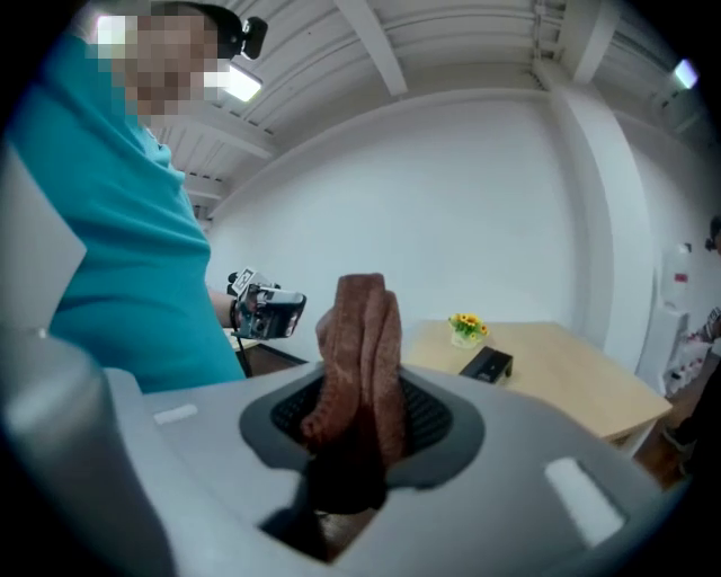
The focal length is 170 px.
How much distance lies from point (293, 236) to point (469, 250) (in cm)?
165.7

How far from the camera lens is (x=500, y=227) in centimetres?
94.0

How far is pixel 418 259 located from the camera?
1220 mm

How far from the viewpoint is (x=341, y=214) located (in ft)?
4.805

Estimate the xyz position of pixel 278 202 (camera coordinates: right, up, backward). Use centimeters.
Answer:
(-98.1, 97.5, -182.3)

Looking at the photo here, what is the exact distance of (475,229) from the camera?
1.018 meters

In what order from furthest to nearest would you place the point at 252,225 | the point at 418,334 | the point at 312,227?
the point at 252,225, the point at 312,227, the point at 418,334

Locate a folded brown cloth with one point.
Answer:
(361,361)

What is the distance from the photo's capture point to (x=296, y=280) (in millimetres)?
1776

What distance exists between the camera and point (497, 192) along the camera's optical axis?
3.008 ft

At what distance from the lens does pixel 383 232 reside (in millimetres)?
1318

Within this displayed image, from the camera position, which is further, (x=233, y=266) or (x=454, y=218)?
(x=233, y=266)

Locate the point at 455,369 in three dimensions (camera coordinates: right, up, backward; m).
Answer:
(0.373, -0.337, -0.578)

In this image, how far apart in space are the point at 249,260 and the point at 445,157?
2.596 metres

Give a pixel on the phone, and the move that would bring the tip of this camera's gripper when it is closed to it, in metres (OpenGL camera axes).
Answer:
(284, 316), offset (-0.147, -0.013, -0.220)

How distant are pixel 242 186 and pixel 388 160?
2254 mm

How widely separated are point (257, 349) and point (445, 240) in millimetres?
2695

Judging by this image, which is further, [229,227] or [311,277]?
[229,227]

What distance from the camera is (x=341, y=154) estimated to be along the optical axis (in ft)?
4.591
